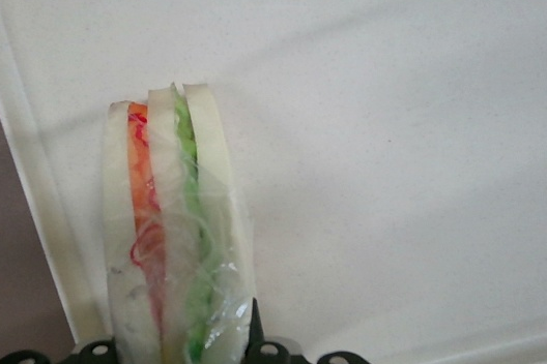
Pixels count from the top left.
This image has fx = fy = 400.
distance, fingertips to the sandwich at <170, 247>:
56 millimeters
